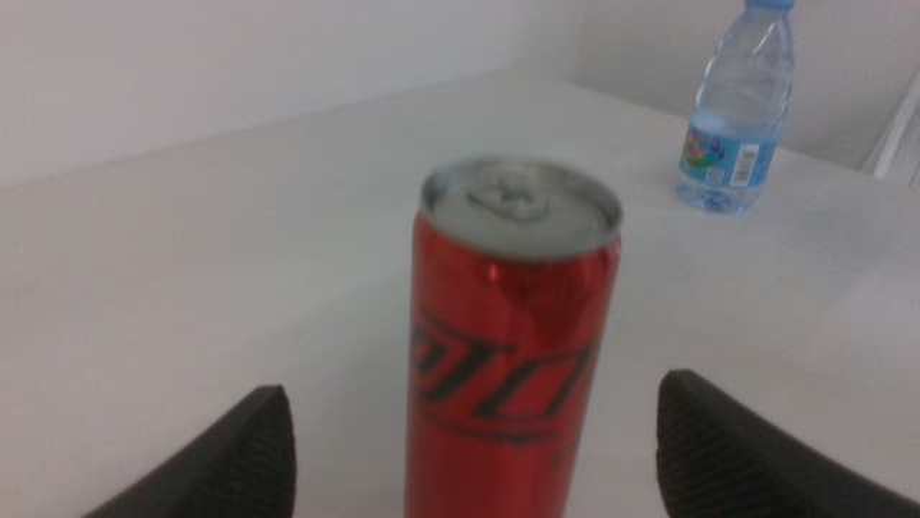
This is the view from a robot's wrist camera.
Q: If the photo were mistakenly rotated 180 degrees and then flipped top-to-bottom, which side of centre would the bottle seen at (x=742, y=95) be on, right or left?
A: left
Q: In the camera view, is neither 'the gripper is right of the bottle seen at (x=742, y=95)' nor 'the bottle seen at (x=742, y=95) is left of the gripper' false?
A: no
